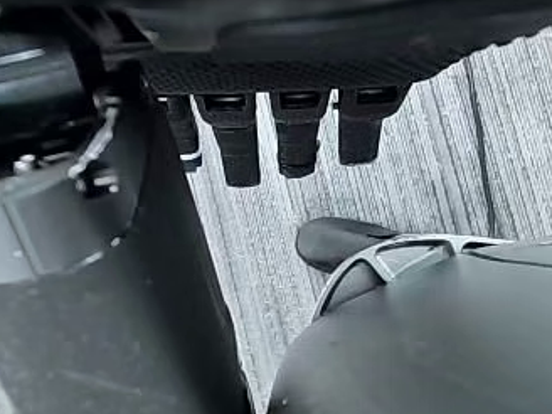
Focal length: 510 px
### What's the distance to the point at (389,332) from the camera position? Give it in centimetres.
Looks like 8.6 centimetres.

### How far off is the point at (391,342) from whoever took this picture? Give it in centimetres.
Roughly 7.9 centimetres from the viewpoint.

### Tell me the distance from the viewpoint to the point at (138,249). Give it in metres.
The point at (138,249) sits about 0.064 metres away.

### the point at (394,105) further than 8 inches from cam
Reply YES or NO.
NO.

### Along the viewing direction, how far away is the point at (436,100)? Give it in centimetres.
The depth is 60.1 centimetres.

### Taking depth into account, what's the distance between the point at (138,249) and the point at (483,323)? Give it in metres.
They're about 0.050 metres apart.

